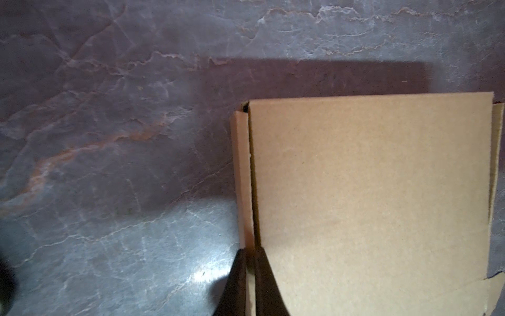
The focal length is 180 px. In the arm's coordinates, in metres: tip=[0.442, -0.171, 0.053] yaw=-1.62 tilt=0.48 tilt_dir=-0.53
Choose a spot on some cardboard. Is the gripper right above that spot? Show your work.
Cardboard: pixel (370, 179)
Spot straight below the gripper: (235, 226)
Error right in the image ≈ 0.080 m
Error up in the image ≈ 0.037 m
Image right, in the arm's axes = (cos(yaw), sin(yaw)) = (cos(-1.62), sin(-1.62)) = (-0.049, -0.999)
Image up, in the arm's axes = (-sin(yaw), cos(yaw)) = (0.999, -0.049)
Move = error right * image right + error up * image up = 0.080 * (-0.049, -0.999) + 0.037 * (0.999, -0.049) = (0.033, -0.082) m
Target = tip + move = (0.442, -0.171) + (0.033, -0.082) = (0.475, -0.253) m
Length of the move = sqrt(0.033^2 + (-0.082)^2) = 0.088 m
Lined up (within 0.02 m)? 0.088 >= 0.02, so no
